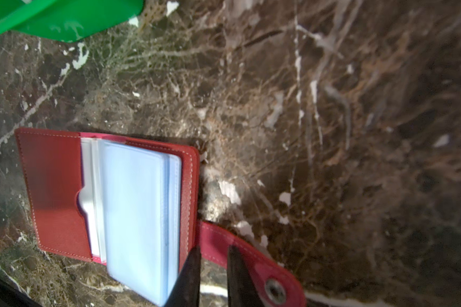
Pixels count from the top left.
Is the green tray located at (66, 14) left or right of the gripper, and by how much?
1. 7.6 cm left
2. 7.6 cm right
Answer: 1
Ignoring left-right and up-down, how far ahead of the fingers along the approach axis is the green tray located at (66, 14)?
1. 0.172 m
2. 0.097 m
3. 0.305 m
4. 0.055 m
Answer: 4
